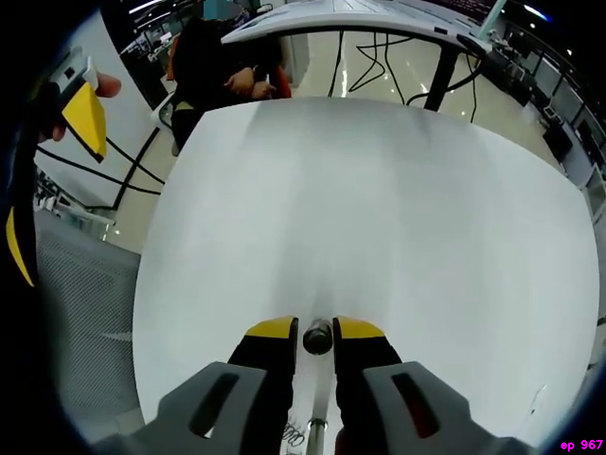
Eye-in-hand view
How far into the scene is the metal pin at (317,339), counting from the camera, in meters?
Roughly 0.092 m from the viewpoint.
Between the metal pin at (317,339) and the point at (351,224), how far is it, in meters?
~0.105 m
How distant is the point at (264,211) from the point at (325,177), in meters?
Around 0.067 m, point to point.
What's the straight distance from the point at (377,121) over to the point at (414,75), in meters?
Around 2.478 m.
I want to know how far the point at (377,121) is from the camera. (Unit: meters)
It's 0.218 m away.
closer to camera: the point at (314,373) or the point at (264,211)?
It looks like the point at (314,373) is nearer.
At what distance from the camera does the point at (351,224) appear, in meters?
Maybe 0.171 m.
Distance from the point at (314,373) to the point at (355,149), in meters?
Somewhere around 0.217 m.
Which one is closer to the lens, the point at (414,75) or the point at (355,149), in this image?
The closer one is the point at (355,149).
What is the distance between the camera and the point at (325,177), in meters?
0.190 m, roughly.
